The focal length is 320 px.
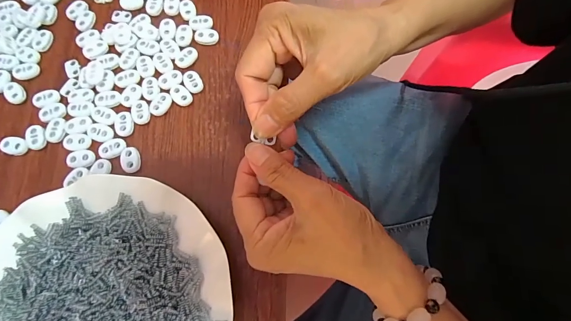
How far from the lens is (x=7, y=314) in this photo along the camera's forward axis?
21.9cm

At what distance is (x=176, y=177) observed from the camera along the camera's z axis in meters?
0.268

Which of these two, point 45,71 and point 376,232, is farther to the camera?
point 45,71

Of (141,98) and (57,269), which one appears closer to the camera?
(57,269)

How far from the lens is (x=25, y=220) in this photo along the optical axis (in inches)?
9.35

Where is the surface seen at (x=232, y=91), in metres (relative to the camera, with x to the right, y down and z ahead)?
(-0.049, -0.064, 0.291)

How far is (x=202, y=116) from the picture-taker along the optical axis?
0.284 m

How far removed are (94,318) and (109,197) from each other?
0.279 ft

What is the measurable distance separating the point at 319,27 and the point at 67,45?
10.03 inches

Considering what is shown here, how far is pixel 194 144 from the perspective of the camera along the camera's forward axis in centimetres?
27.8

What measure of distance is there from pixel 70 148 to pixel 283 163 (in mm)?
193

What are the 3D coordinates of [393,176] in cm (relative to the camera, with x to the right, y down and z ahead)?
(13.1, 1.9, 38.2)

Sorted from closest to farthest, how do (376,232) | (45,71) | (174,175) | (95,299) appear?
(376,232) → (95,299) → (174,175) → (45,71)

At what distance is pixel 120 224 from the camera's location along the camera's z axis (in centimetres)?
24.0

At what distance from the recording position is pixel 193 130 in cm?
28.1

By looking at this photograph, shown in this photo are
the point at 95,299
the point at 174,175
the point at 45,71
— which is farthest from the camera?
the point at 45,71

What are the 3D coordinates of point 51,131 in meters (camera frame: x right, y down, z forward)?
(-0.205, -0.026, 0.275)

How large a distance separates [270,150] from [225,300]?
110 millimetres

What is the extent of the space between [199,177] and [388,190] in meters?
0.232

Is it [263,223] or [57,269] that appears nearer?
[263,223]

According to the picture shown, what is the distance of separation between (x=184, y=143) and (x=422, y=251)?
0.265 m

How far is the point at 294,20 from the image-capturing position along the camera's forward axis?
19.6 centimetres

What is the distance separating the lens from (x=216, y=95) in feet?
0.953
